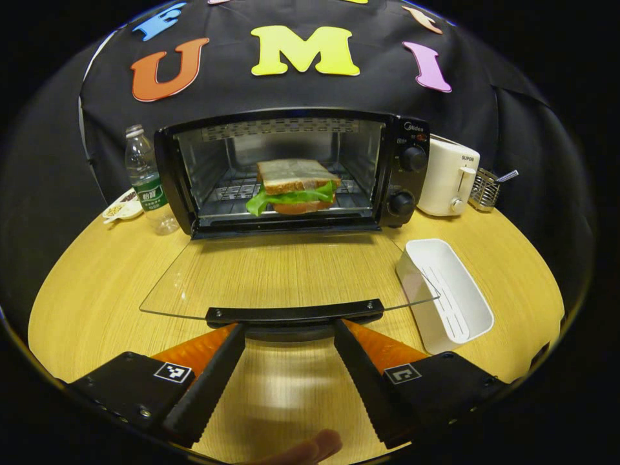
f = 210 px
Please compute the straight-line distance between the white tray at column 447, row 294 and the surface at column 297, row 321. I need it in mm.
183 mm

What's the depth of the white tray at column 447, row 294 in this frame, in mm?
195 mm

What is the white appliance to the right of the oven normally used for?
Toasting slices of bread

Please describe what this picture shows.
A two-jawed gripper faces an open black oven with a sandwich inside, on a wooden table with a bottle, a white toaster and a white container, in front of a black backdrop with colorful letters.

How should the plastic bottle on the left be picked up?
Grip it gently around the middle, keeping it upright

